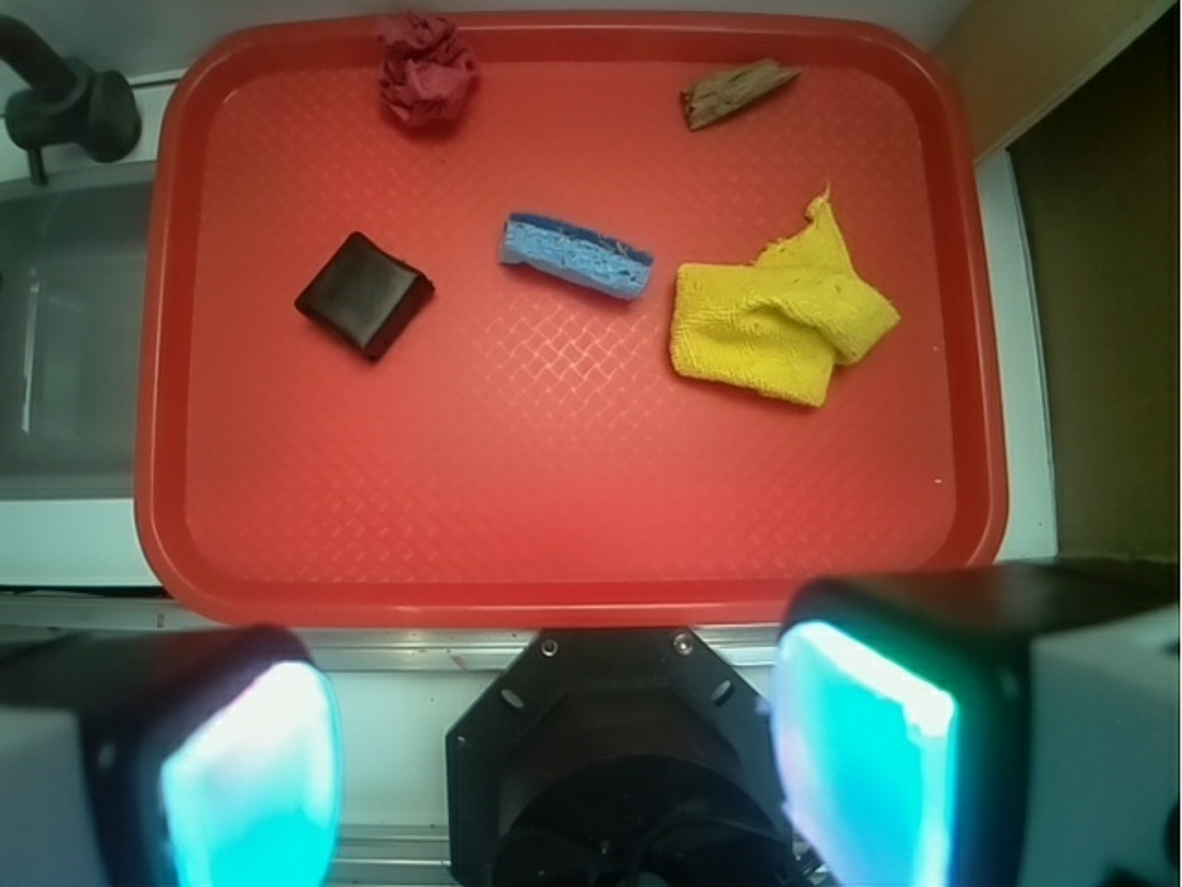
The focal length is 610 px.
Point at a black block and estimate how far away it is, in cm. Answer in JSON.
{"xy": [366, 291], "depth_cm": 27.9}
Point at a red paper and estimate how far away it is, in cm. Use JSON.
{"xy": [425, 72], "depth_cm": 28.6}
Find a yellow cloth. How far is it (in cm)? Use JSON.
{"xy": [774, 313], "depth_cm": 28.2}
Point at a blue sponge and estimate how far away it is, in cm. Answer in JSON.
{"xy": [575, 254], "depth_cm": 28.2}
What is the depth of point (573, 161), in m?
0.303
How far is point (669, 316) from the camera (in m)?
0.295
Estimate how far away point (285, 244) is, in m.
0.297
